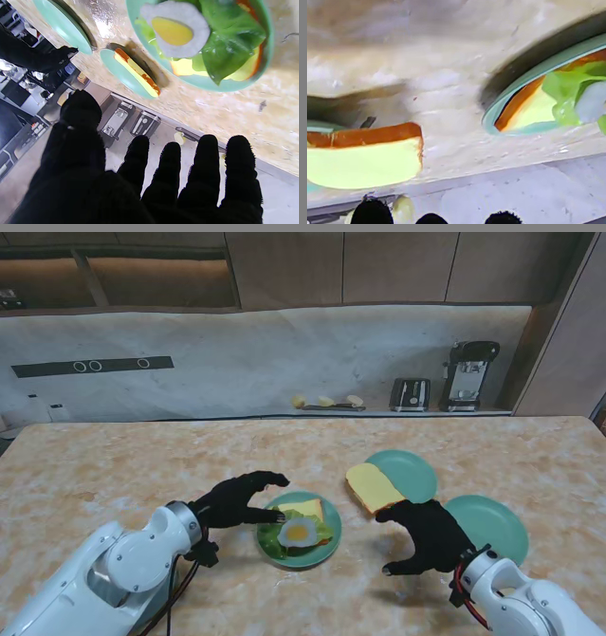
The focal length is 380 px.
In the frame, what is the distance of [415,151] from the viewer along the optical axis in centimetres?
24.3

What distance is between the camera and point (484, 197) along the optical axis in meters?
0.69

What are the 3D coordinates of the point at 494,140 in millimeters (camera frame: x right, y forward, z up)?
(47, 460, -35)

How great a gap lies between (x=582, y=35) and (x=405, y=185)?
43.4cm

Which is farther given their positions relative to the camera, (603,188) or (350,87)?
(603,188)

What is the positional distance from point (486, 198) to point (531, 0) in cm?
54.4

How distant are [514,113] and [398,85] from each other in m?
0.10

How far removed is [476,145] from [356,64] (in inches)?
11.08

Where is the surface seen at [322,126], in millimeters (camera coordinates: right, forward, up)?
(-80, 223, -9)

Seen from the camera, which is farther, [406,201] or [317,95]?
[406,201]

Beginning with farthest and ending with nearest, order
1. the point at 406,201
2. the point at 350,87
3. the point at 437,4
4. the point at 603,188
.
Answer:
the point at 603,188 > the point at 406,201 > the point at 350,87 > the point at 437,4

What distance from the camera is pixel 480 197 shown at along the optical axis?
688 mm

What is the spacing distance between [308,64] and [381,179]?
144 millimetres

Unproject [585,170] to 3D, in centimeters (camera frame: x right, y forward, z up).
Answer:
(29.7, 85.5, -13.5)

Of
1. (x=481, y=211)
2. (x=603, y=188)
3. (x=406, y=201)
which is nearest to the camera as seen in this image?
(x=406, y=201)

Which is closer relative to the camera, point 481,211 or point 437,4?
point 437,4

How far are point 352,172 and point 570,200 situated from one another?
62.3 cm

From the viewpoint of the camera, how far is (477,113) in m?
0.34

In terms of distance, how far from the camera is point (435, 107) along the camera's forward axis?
0.983 feet

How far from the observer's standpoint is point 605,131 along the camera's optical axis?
13.10 inches

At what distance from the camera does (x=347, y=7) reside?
16.1 centimetres

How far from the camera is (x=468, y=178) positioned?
694mm

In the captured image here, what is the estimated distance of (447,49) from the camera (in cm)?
21.7
